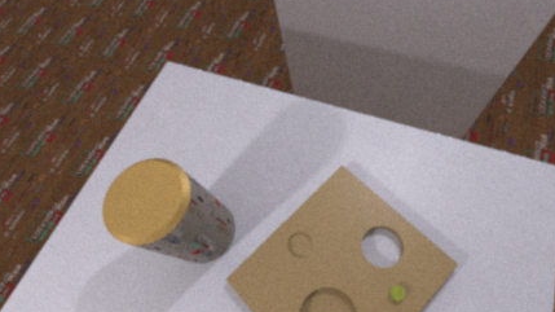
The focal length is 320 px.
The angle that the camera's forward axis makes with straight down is 27°.
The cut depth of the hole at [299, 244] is 0.004 metres.
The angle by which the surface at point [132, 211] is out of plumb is 90°.
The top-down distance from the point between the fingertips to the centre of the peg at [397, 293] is 0.079 metres.
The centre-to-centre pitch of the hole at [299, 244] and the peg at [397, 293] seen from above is 0.099 metres.
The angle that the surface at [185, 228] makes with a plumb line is 0°.
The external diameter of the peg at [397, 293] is 0.013 metres.
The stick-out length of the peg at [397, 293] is 0.006 metres.
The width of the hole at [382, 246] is 0.040 metres.
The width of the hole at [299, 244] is 0.025 metres.
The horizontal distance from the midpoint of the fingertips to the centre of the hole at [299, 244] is 0.064 metres.
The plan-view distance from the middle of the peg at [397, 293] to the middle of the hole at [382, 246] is 0.043 metres.
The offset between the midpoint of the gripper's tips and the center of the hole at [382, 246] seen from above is 0.091 metres.
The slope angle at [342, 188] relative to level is 0°.
